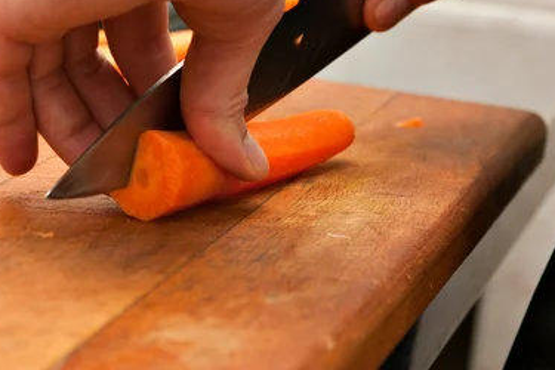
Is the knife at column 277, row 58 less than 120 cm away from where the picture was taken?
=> Yes.
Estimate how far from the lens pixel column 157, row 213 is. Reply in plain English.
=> Close to 62.9 cm.
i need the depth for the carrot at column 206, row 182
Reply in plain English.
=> The camera is 62.8 cm from the carrot at column 206, row 182.
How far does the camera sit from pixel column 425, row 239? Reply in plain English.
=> It's roughly 63.0 cm from the lens.
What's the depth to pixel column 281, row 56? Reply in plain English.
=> The camera is 69.0 cm from pixel column 281, row 56.
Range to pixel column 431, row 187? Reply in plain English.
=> 69.0 cm from the camera.
